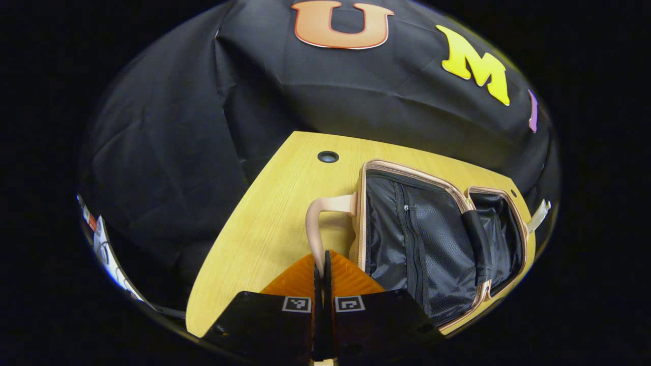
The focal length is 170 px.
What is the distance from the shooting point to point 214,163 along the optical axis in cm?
40.9

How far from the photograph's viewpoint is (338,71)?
12.72 inches

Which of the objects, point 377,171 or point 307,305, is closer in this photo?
point 307,305

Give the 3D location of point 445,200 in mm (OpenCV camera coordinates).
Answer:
(222, 33, 236)

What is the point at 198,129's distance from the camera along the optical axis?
326mm

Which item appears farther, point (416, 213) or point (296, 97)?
point (296, 97)

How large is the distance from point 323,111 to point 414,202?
0.358m

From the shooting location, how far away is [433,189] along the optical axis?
0.823ft

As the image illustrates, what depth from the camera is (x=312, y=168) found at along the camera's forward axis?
33.4 cm

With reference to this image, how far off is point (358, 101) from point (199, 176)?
1.719ft

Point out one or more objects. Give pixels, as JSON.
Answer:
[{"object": "open suitcase", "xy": [422, 239]}]

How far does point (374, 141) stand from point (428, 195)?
27.6 cm

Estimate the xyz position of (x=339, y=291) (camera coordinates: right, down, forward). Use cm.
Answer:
(0.9, 7.5, 8.0)

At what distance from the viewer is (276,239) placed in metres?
0.210

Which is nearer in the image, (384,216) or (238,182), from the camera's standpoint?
(384,216)

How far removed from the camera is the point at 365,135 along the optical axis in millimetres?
448

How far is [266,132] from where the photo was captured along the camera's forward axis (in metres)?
0.483

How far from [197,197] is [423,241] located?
1.937 feet
